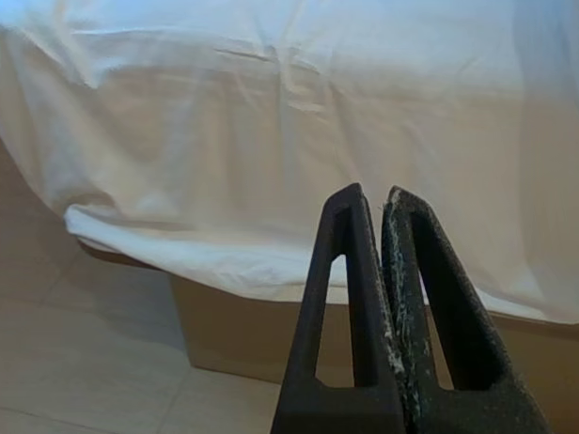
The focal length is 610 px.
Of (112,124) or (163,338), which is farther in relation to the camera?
(163,338)

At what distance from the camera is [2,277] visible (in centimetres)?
112.2

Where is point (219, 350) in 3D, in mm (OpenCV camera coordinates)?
(-99, 194, 889)

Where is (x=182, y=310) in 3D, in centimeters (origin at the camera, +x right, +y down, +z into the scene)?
(-14.5, 12.9, 85.0)

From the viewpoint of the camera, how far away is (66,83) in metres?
0.620

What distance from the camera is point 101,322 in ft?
3.348

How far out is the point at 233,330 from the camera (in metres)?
0.844

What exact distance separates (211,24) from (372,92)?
0.162 m

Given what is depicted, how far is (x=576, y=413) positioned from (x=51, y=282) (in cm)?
87.5

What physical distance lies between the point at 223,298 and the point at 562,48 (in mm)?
508

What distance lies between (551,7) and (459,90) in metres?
0.112

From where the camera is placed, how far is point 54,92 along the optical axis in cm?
63.0

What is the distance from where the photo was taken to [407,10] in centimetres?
52.8

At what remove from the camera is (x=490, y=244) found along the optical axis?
1.798 feet

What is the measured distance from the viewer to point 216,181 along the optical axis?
24.54 inches

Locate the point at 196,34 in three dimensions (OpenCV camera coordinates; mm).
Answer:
(-82, -165, 560)

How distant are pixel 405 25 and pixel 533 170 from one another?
0.165m

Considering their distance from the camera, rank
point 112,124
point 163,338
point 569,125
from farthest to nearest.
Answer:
1. point 163,338
2. point 112,124
3. point 569,125

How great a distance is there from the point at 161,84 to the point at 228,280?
0.206 metres

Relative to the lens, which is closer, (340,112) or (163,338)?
(340,112)

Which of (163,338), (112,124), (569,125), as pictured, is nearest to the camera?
(569,125)

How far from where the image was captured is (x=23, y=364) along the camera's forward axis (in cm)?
97.2

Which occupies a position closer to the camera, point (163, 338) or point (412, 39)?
point (412, 39)
